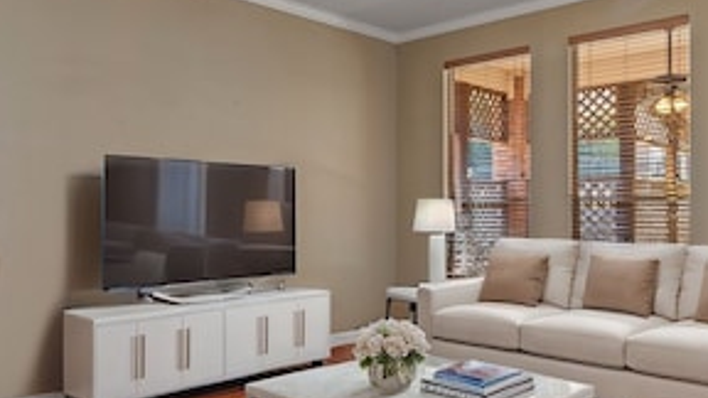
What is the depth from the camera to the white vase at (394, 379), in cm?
284.8
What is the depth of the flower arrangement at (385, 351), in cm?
284.8
